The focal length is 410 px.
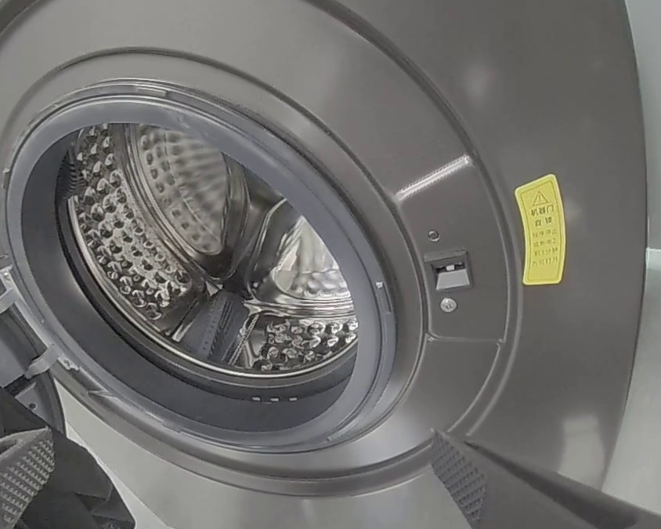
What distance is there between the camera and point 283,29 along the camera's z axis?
0.16 m

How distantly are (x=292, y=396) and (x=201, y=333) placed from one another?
21.1 cm

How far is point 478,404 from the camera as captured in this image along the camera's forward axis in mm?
257

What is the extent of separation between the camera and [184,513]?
516mm

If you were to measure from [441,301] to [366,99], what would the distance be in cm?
11.4

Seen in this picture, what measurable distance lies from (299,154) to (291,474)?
0.30 meters

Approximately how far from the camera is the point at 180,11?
0.530ft

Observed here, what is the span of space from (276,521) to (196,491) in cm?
10.2

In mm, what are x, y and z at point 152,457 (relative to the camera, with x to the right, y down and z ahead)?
(-196, 230, 420)

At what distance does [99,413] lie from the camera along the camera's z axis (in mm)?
406

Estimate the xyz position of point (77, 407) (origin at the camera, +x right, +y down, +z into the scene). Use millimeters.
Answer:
(-287, 176, 406)

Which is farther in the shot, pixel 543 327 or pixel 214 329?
pixel 214 329

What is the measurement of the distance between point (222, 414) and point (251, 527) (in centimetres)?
20.7

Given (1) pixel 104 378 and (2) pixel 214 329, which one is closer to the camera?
(1) pixel 104 378

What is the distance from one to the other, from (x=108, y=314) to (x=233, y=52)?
33.3 centimetres

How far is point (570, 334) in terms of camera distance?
0.699ft

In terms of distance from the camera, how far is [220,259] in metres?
0.64

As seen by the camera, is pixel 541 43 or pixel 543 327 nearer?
pixel 541 43

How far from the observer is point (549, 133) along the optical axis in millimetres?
162

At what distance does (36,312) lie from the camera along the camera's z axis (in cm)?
32.9

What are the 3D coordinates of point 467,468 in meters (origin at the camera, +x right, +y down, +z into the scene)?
(0.035, 0.049, 0.096)

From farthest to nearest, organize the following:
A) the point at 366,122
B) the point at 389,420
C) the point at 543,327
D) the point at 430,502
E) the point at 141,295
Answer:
the point at 141,295
the point at 430,502
the point at 389,420
the point at 543,327
the point at 366,122

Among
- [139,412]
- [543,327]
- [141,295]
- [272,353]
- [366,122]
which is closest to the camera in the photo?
[366,122]
